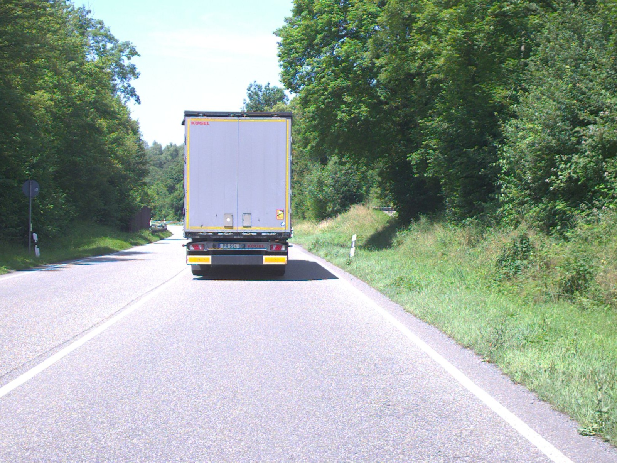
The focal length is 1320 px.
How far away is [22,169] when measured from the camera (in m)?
59.2

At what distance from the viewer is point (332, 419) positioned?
10103 millimetres

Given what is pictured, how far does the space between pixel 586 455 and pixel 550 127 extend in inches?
926

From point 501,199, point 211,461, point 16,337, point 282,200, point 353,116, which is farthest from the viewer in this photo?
point 353,116

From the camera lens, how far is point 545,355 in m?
13.7

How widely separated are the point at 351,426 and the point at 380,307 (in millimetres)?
13132

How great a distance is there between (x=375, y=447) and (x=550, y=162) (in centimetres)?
2395

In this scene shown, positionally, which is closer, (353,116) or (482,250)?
(482,250)

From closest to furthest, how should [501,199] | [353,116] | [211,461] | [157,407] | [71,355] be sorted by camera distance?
1. [211,461]
2. [157,407]
3. [71,355]
4. [501,199]
5. [353,116]

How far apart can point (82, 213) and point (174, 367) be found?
6011 centimetres

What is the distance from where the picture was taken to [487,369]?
45.4ft

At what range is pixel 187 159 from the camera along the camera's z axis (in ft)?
98.6

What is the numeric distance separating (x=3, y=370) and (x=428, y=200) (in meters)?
46.5

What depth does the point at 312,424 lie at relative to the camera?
984cm

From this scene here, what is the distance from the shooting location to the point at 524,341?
46.7 ft

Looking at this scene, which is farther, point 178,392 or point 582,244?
point 582,244

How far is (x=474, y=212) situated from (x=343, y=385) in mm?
31037

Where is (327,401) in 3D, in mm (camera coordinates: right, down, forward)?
(161, 1419, 11147)

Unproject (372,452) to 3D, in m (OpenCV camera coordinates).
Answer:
(0.42, 1.45, 8.74)

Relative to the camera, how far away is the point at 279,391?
1166cm

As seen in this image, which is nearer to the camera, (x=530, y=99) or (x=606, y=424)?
(x=606, y=424)

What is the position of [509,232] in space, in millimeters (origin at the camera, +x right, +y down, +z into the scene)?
(5407, 31, 35709)

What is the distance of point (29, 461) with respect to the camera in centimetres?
817
